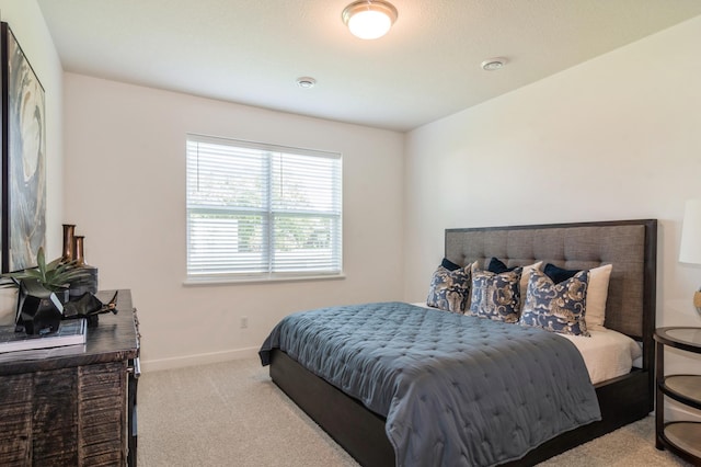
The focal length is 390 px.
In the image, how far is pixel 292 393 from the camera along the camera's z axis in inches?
116

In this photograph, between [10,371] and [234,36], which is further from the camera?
[234,36]

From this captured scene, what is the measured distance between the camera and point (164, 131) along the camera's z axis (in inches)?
146

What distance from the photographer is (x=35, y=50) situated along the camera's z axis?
7.45 feet

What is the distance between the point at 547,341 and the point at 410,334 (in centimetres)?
80

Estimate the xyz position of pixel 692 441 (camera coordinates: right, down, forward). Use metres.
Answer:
(1.92, 1.16, 2.21)

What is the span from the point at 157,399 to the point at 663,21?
4.35 metres

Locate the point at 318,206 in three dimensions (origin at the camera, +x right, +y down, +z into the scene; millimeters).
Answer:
(-373, -310, 4547)

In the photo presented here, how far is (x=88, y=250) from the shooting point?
3.39 metres

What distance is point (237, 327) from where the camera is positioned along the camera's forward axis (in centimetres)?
402

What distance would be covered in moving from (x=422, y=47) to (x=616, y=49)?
142 centimetres

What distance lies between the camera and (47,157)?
2.56 meters

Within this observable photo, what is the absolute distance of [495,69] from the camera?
10.5ft

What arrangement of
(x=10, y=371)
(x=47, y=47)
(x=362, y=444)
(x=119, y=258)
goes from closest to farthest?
1. (x=10, y=371)
2. (x=362, y=444)
3. (x=47, y=47)
4. (x=119, y=258)

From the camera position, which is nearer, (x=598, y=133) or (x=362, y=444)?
(x=362, y=444)

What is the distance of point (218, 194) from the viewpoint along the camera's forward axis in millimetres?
3980

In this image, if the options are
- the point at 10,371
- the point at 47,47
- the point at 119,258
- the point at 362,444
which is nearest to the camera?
the point at 10,371

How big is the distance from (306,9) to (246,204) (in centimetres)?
220

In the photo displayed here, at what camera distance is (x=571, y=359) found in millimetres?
2309

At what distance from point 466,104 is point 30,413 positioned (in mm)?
4041

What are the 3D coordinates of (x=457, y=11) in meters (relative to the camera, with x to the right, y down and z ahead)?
(0.65, -1.34, 2.38)

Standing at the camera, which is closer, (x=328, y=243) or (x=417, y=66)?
(x=417, y=66)

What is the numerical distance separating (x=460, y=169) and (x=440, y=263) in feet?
3.41
